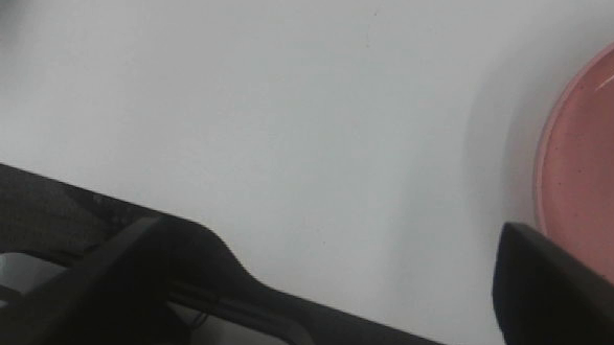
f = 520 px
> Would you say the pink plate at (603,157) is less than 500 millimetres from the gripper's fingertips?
Yes
